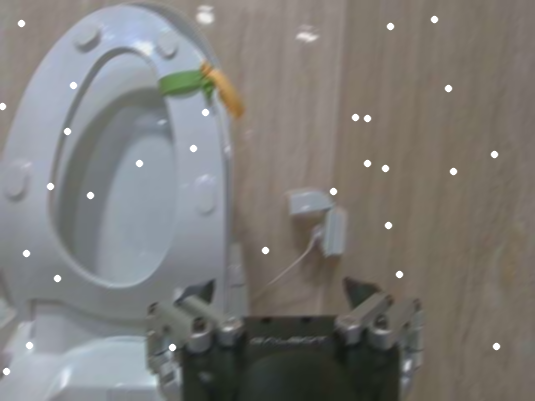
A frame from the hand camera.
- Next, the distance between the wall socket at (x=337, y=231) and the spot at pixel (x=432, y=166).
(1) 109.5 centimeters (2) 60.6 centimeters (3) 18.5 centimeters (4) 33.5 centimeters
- 4
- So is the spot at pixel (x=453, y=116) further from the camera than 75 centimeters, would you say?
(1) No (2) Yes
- 1
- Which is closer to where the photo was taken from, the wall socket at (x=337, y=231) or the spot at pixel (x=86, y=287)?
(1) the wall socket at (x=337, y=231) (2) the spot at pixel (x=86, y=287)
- 2
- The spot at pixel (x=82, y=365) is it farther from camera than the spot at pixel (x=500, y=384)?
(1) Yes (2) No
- 1
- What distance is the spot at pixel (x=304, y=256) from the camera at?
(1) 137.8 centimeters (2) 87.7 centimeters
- 2
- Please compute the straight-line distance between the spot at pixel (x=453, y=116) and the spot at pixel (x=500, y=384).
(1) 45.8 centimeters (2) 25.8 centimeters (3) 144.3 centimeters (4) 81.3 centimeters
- 2
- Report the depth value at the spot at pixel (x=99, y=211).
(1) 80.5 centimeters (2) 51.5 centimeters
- 2
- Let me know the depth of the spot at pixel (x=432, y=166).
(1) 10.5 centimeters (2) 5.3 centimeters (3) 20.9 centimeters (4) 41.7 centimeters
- 4
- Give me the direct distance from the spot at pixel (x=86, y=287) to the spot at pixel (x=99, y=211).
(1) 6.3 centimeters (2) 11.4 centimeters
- 2
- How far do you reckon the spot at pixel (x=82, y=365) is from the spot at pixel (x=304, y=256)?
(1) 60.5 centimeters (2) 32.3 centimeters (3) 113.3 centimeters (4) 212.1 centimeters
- 1
